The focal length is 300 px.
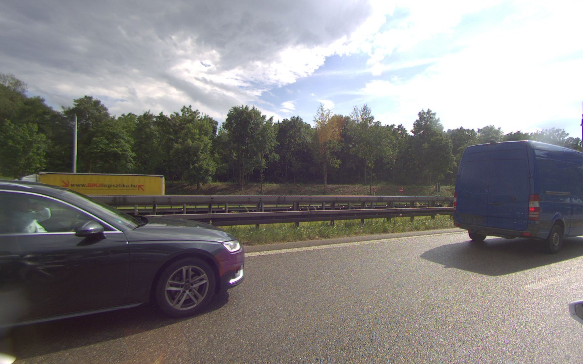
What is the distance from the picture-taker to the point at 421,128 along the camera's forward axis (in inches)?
2789

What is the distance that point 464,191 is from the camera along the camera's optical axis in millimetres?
7692

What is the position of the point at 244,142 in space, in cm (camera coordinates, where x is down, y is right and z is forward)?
(-791, -975, 5928)

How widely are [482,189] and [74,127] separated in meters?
51.8

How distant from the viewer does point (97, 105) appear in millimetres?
50691

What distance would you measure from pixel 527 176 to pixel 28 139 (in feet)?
113

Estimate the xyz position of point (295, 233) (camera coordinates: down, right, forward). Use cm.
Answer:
(129, 5, 818)

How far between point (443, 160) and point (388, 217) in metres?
60.1

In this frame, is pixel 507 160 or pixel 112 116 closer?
pixel 507 160

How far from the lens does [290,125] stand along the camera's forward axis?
69.6 m

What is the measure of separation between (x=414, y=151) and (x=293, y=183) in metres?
31.7

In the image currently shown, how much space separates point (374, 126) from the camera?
5802 cm

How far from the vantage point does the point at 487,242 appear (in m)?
8.03

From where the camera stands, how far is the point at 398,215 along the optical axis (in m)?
11.2

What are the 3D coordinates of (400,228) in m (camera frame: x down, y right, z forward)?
(1.46, 3.64, 10.15)

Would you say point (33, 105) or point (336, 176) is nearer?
point (33, 105)

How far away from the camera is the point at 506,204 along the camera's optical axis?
688 cm

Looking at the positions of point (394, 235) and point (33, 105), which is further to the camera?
point (33, 105)

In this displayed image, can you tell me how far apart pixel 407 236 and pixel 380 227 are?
1.24 m

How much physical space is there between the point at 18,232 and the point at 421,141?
6970cm

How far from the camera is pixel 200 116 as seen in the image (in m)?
56.6

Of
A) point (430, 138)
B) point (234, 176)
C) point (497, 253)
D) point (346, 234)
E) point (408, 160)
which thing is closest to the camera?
point (497, 253)

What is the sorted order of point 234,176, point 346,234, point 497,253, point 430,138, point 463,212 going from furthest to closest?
1. point 234,176
2. point 430,138
3. point 346,234
4. point 463,212
5. point 497,253
